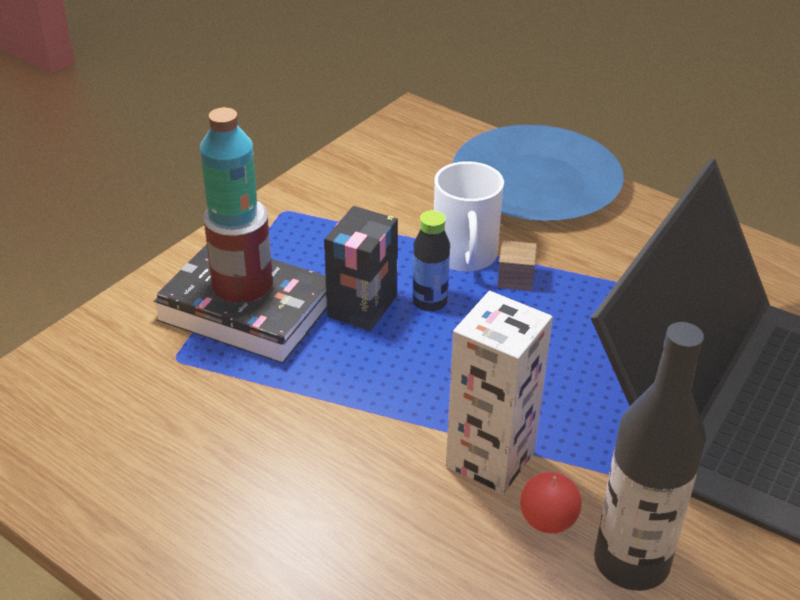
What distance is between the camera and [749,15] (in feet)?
11.74

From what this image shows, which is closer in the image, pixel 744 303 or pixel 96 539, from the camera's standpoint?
pixel 96 539

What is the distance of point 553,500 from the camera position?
3.635 ft

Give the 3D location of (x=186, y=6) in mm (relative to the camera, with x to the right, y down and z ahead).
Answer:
(-681, -937, 3585)

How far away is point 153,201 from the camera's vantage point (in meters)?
2.77

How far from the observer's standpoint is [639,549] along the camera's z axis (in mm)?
1051

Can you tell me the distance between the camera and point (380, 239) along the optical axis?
1313mm

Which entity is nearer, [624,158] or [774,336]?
[774,336]

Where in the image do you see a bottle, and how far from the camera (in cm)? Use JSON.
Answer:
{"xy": [653, 470], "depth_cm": 98.1}

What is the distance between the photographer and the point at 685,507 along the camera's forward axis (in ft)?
3.38

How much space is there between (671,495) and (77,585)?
1.883ft

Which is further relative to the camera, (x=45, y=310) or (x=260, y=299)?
(x=45, y=310)

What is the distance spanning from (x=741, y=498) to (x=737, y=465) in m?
0.04

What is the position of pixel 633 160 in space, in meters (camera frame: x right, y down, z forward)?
(0.609, -0.364, 2.929)

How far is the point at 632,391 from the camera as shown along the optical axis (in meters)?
1.15

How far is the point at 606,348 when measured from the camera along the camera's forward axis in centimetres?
112.5

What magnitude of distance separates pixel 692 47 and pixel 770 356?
89.98 inches

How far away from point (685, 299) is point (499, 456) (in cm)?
28.4
